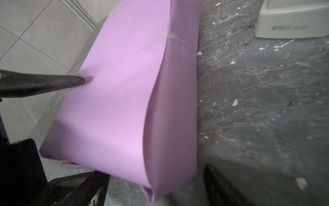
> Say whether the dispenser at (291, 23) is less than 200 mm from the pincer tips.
Yes.
